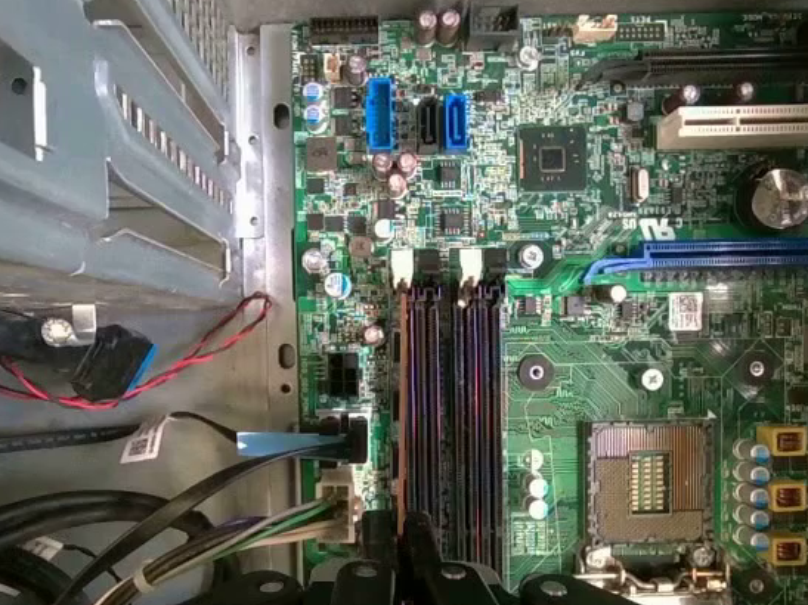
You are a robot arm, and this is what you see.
> If the bare processor socket at (635, 484) were in the middle of the frame, which direction, right or left, would the camera turn to put the metal drive cage at (73, 152) there instead?
[A] left [B] right
A
> Would the metal drive cage at (73, 152) sit on the right once the photo is rotated through 180 degrees?
[A] no [B] yes
B
> Suppose a fan blew on the bare processor socket at (635, 484) from the side that faces away from the centre of the picture. Which way would it get pushed, left or right?
[A] right [B] left
B
